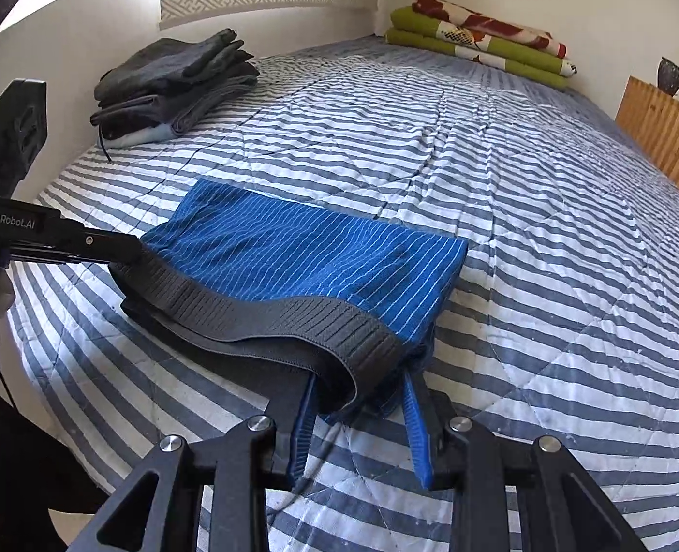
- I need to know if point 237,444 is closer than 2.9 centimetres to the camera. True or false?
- false
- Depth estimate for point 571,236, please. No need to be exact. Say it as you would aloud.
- twenty-two centimetres
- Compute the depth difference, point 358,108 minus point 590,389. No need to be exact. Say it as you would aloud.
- twenty-six centimetres
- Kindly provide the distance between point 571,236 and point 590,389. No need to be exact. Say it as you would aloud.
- fifteen centimetres
